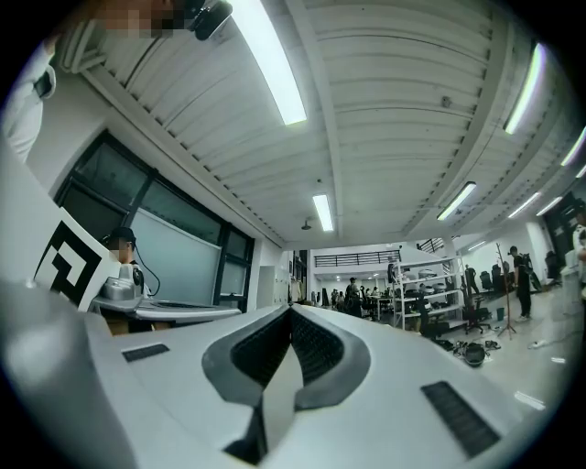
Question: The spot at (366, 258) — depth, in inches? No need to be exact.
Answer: 244in

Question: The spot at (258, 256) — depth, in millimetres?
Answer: 3272mm

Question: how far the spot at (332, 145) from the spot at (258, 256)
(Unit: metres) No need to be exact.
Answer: 2.75m

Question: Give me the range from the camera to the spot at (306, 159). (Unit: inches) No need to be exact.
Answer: 65in

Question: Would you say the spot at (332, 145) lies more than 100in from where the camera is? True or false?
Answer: false

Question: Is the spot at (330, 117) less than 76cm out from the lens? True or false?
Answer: false

